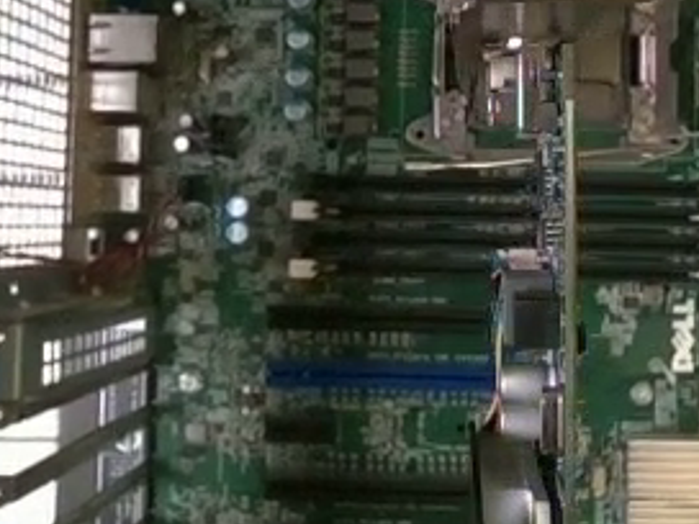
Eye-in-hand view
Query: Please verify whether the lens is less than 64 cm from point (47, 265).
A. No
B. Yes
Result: B. Yes
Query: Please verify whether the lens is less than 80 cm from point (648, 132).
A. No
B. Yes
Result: B. Yes
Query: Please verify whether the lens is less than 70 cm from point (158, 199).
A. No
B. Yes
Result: B. Yes
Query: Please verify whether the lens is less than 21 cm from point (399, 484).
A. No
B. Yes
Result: A. No
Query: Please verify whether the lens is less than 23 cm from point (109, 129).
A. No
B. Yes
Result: A. No
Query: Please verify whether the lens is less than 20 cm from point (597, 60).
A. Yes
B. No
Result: B. No
